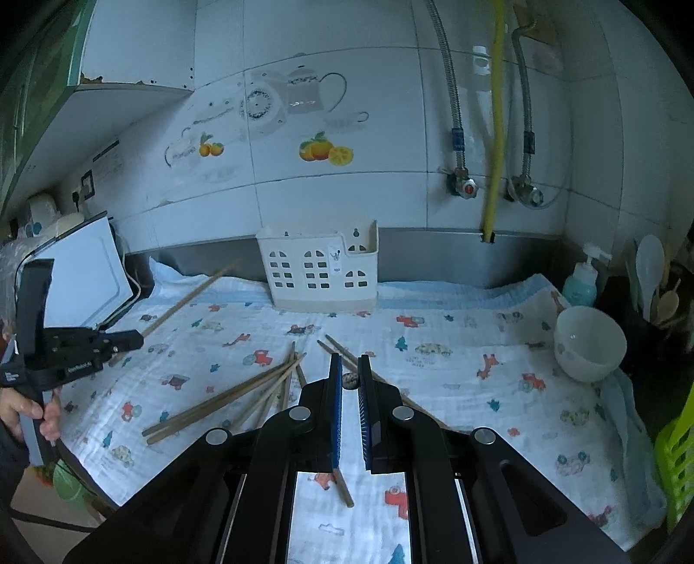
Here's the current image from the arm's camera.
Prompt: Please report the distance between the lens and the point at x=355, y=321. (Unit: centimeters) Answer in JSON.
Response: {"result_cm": 43.6}

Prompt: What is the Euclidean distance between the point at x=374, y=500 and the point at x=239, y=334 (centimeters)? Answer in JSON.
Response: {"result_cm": 33.4}

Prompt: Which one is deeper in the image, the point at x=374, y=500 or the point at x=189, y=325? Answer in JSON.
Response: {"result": "point at x=189, y=325"}

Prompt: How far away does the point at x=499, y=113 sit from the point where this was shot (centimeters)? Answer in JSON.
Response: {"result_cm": 30.8}

